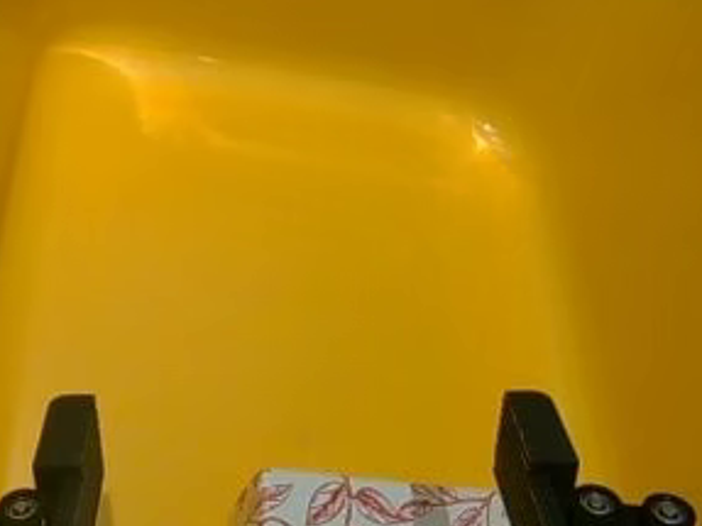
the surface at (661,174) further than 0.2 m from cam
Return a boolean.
True
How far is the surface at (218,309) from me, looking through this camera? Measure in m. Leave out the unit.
0.290
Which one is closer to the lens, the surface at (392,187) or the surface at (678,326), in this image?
surface at (678,326)
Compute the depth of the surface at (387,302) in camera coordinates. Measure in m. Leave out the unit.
0.312
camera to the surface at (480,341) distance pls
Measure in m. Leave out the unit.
0.315
